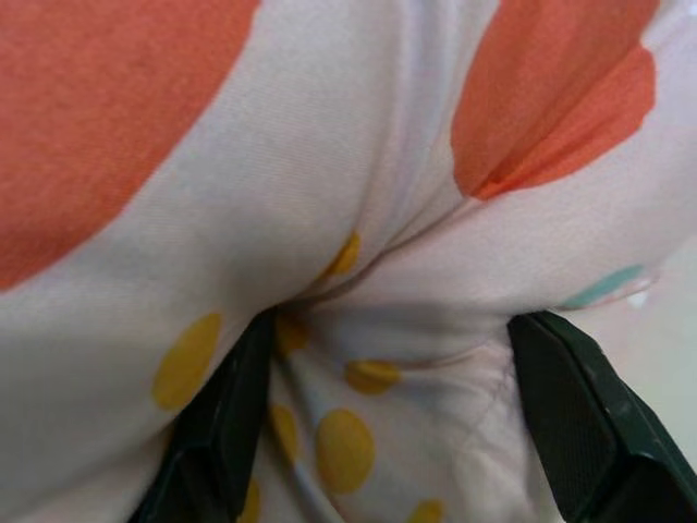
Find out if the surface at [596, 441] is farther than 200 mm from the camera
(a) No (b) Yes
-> (a) No
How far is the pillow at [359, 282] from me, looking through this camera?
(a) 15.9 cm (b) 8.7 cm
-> (b) 8.7 cm
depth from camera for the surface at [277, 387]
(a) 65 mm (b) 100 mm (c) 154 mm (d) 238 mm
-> (b) 100 mm
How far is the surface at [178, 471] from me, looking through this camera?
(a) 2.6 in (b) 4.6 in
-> (a) 2.6 in
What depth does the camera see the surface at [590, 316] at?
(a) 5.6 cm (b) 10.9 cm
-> (b) 10.9 cm
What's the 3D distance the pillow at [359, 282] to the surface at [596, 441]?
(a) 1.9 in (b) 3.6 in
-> (a) 1.9 in
